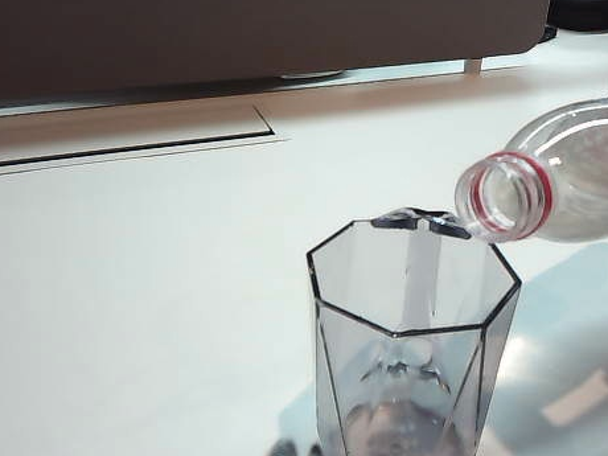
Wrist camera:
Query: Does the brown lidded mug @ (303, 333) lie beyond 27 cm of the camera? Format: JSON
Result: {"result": null}
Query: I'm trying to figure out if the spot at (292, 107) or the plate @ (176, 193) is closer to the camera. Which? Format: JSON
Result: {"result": null}
